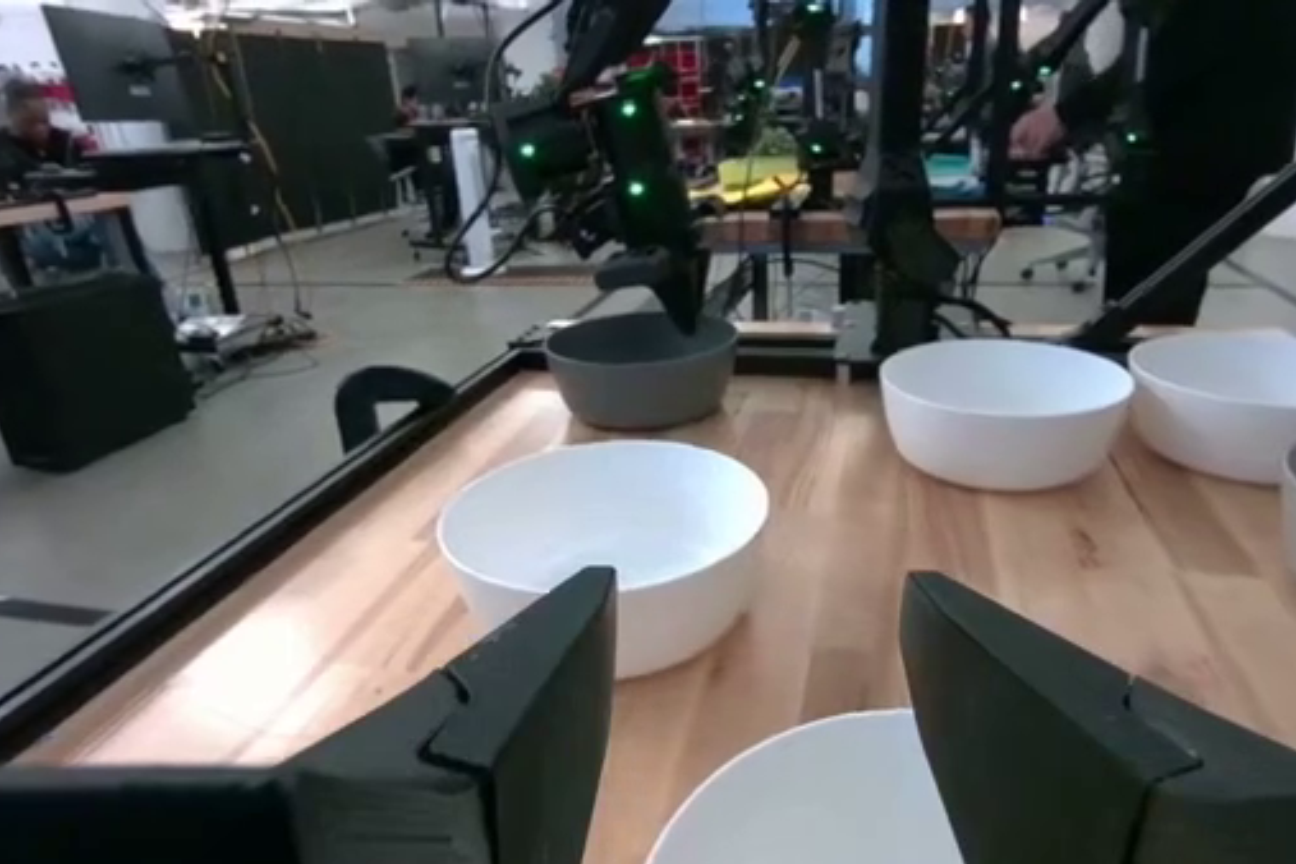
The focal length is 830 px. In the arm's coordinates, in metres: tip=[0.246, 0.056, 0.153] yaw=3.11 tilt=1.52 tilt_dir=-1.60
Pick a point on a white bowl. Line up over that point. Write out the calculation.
White bowl: at (834, 819)
Spot straight below the gripper: below the image
Offset right in the image ≈ 0.024 m
Offset up in the image ≈ 0.107 m
Image right, in the arm's axes = (cos(yaw), sin(yaw)) = (cos(3.11), sin(3.11)) = (-1.000, 0.032)
Image up, in the arm's axes = (-sin(yaw), cos(yaw)) = (-0.032, -1.000)
Move = offset right * image right + offset up * image up = 0.024 * (-1.000, 0.032) + 0.107 * (-0.032, -1.000) = (-0.027, -0.106) m
New position = tip + move = (0.246, 0.056) + (-0.027, -0.106) = (0.219, -0.050) m
Distance to move = sqrt((-0.027)^2 + (-0.106)^2) = 0.109 m
Lined up already (within 0.02 m)? 0.109 >= 0.02, so no
